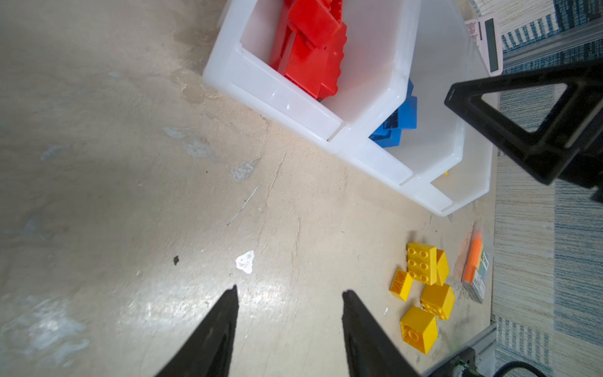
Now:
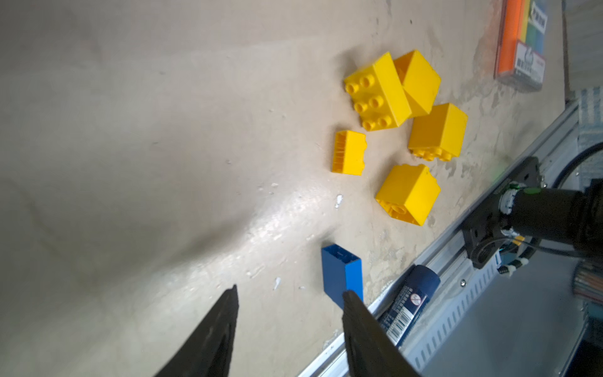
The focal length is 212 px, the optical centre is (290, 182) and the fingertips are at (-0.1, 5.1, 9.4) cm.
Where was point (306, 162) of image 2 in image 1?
[382, 277]
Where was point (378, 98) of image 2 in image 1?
[426, 265]
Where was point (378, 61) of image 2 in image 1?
[433, 248]
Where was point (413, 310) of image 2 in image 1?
out of view
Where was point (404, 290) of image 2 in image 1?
out of view
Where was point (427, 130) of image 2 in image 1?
[434, 294]
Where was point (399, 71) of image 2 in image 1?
[436, 257]
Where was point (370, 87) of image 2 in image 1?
[425, 257]
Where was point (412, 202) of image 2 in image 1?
[426, 334]
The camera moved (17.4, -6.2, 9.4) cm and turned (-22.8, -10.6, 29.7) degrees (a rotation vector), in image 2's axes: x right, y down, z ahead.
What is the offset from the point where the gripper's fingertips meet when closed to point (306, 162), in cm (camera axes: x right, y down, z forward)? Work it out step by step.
Match in image 1: (382, 277)
Lens distortion: small
Corrected for the turn = (382, 277) rotated by (22.8, 10.6, -29.7) degrees = (443, 125)
Disparity in x = 443 - 306 = 137 px
Pixels from centre = 443 - 290 = 153 px
Depth = (focal length * move right - pixels from centre * move ahead) / disparity = (212 * 17.4 - 153 * 9.4) / 137 = (3688.8 - 1438.2) / 137 = 2250.6 / 137 = 16.4 cm
Right of the camera = (x - centre x) * depth / focal length = (306 - 290) * 16.4 / 212 = 1.2 cm
Down from the camera = (y - centre y) * depth / focal length = (162 - 182) * 16.4 / 212 = -1.5 cm
Offset = (right, down, depth) - fingertips = (1.2, -1.5, 16.4) - (-0.1, 5.1, 9.4) = (1.3, -6.6, 7.0) cm
Between the fingers? no
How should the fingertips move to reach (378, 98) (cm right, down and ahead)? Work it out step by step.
Match in image 1: (426, 265)
Lens distortion: small
Corrected for the turn = (426, 265) rotated by (22.8, 10.6, -29.7) degrees = (493, 86)
Disparity in x = 493 - 378 = 115 px
Pixels from centre = 493 - 290 = 203 px
Depth = (focal length * move right - pixels from centre * move ahead) / disparity = (212 * 17.4 - 203 * 9.4) / 115 = (3688.8 - 1908.2) / 115 = 1780.6 / 115 = 15.5 cm
Right of the camera ≈ 6.5 cm
Down from the camera ≈ -5.8 cm
Offset = (right, down, depth) - fingertips = (6.5, -5.8, 15.5) - (-0.1, 5.1, 9.4) = (6.6, -10.9, 6.1) cm
Between the fingers? no
